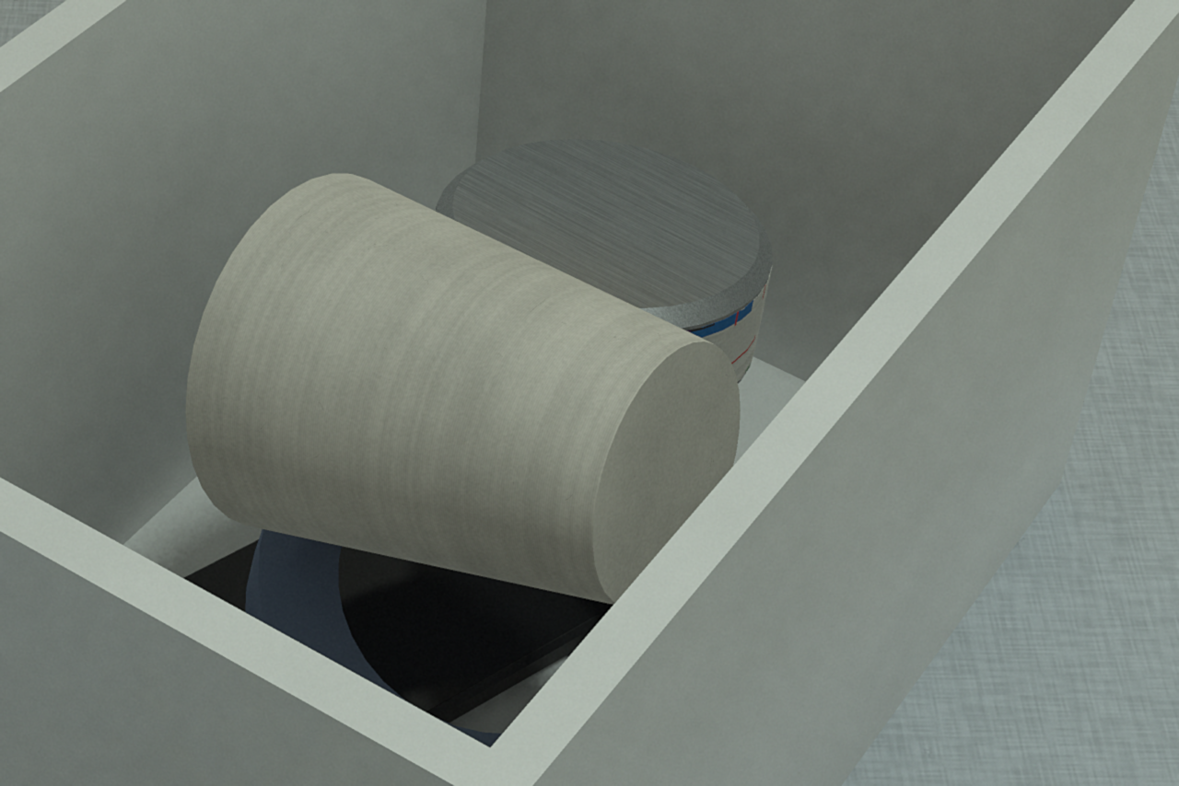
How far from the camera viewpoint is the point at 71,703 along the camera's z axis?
20.01 inches

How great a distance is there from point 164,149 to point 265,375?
3.27 inches

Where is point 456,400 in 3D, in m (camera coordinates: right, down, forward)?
(-0.028, 0.002, 0.571)

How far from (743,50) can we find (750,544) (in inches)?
9.53

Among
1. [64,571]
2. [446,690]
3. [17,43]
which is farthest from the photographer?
[446,690]

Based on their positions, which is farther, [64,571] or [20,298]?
[20,298]

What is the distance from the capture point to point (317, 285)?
58.9 centimetres

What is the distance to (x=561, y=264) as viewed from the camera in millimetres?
663

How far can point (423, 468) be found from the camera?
0.576 metres

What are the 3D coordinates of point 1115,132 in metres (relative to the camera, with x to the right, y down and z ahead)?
(0.121, -0.060, 0.630)

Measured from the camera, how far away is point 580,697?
0.470 metres

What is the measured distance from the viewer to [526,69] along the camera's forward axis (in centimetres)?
76.7

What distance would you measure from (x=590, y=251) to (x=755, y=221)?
0.048 meters

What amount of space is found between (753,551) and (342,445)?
4.33 inches

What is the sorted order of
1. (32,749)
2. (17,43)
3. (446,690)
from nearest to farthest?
(32,749)
(17,43)
(446,690)

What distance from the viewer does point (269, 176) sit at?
0.694 meters

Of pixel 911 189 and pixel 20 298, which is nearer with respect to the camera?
pixel 20 298

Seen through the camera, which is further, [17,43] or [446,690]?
[446,690]

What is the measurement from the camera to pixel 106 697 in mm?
500

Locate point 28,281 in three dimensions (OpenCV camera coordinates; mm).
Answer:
(-126, -25, 617)

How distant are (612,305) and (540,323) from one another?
0.019m

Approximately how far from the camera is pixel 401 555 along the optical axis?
1.977ft

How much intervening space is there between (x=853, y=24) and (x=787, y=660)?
0.639 feet
